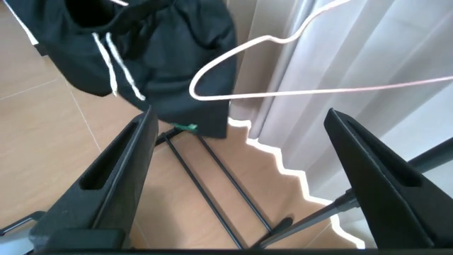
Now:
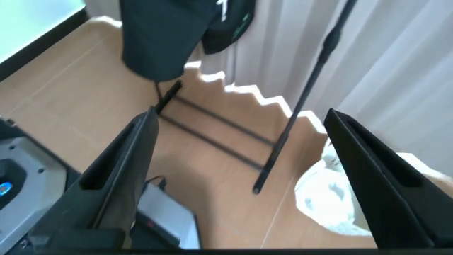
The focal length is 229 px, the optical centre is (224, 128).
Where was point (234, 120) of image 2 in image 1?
[241, 179]
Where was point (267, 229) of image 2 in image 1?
out of view
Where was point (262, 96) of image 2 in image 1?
[282, 165]
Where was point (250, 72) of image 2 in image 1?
[278, 135]
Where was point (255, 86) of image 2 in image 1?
[279, 149]
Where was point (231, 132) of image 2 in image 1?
[231, 190]
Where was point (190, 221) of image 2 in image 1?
out of view
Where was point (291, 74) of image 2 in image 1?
[320, 160]
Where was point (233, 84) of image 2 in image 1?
[257, 140]
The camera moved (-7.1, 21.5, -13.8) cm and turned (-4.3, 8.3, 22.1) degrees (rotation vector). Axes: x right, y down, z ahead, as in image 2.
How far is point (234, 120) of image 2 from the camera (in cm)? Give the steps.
Match in image 1: (241, 179)
Lens distortion: small
Corrected for the turn = (241, 179) rotated by (4.3, -8.3, -22.1) degrees = (223, 158)
Parallax in y = 158 - 120 = 38 px
Pixels from centre = 158 - 128 = 30 px
Depth = (focal length * move down - pixels from centre * move ahead) / parallax = (229 * 21.5 - 30 * (-13.8)) / 38 = (4923.5 - (-414)) / 38 = 5337.5 / 38 = 140.5 cm
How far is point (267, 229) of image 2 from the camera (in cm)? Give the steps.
Match in image 1: out of view, so can't triangulate
Depth by eye: about 108.8 cm
